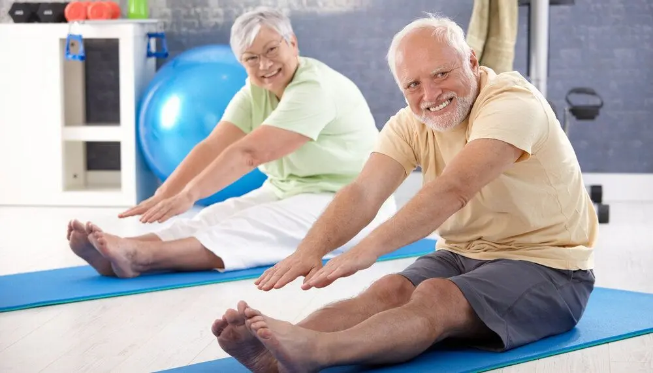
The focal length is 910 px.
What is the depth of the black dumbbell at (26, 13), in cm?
535.5
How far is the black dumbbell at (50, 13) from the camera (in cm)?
534.8
